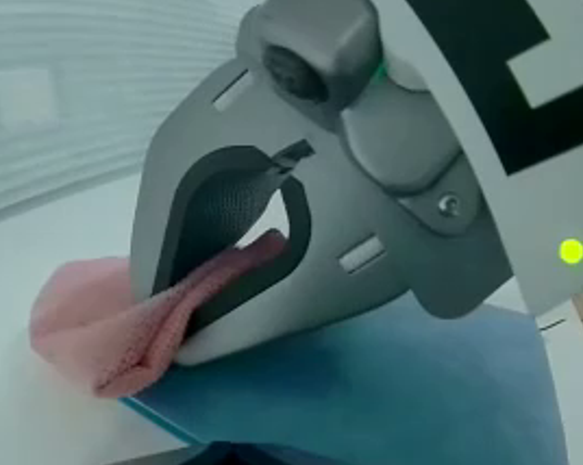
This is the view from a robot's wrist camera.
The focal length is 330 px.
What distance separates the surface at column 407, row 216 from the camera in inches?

4.3

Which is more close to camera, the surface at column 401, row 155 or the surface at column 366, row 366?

surface at column 401, row 155

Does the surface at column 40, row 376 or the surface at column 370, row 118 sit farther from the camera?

surface at column 40, row 376

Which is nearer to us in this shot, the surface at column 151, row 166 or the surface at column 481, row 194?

surface at column 481, row 194

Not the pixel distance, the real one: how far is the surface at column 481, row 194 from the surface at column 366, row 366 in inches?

3.5

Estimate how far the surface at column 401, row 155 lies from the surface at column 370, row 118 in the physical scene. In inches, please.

0.5

